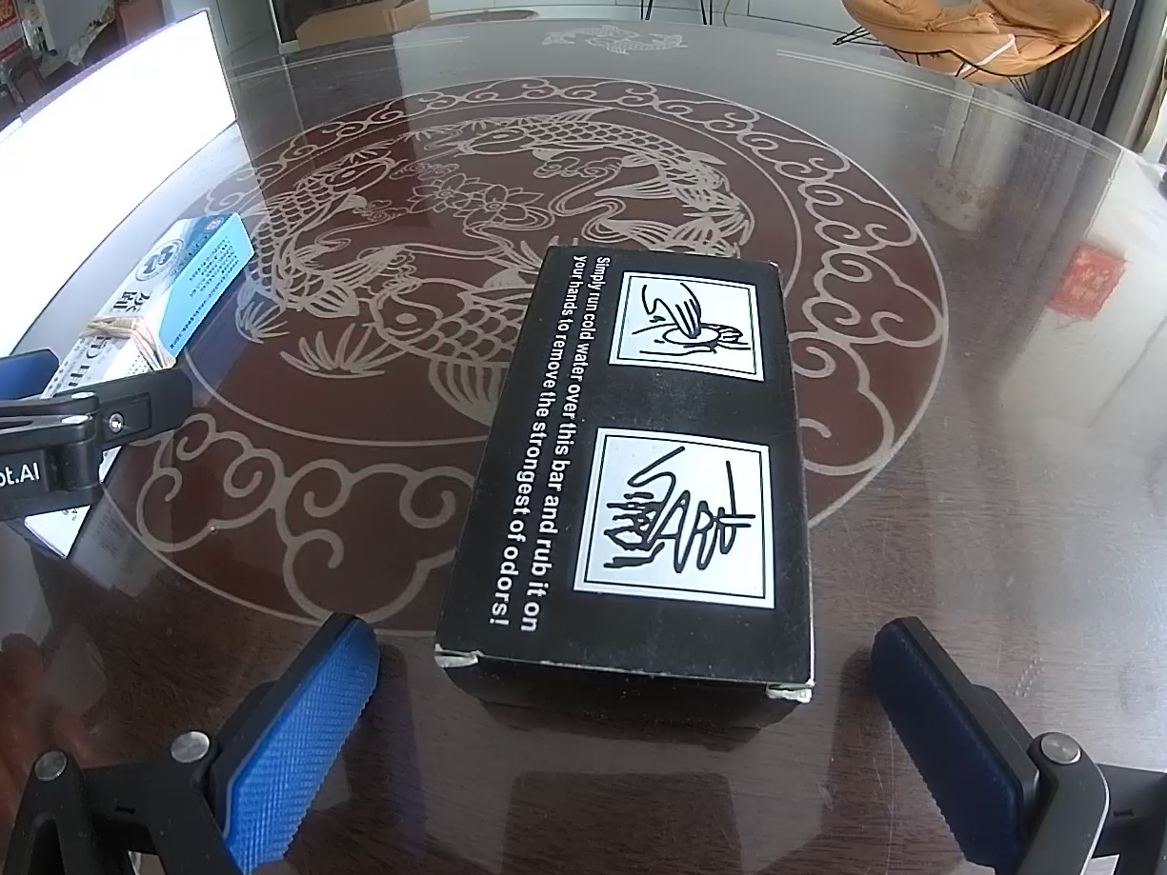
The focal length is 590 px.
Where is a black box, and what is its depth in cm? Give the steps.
Pixel: (640, 466)
Edges: (480, 468), (803, 497)
Apparent span = sqrt((803 - 480)^2 + (497 - 468)^2) = 324 px
True span ≈ 5.5 cm
Distance from the camera = focal length * true span / apparent span = 590 * 5.5 / 324 = 10.0 cm
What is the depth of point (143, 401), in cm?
12.6
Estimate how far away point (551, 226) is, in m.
0.20
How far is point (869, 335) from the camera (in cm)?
17.0
